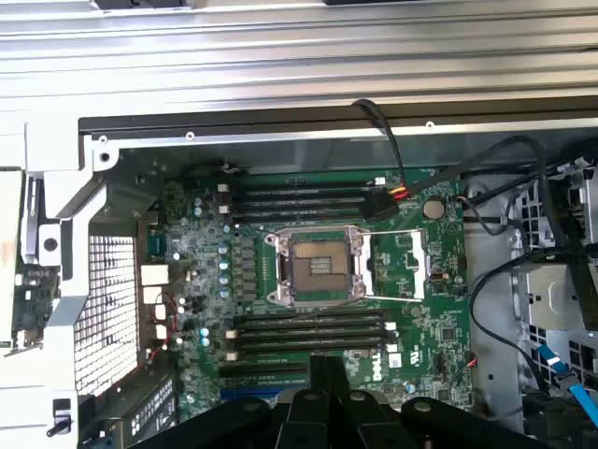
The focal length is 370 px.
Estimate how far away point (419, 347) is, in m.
0.356
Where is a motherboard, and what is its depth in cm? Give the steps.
Position in the image: (287, 278)
Opposite edges: (174, 297), (465, 286)
Apparent size = sqrt((465 - 174)^2 + (297 - 286)^2) = 291 px
Actual size ≈ 28.4 cm
Distance = focal length * actual size / apparent size = 370 * 28.4 / 291 = 36.1 cm
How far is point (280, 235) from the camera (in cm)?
35.9
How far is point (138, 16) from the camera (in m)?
0.388
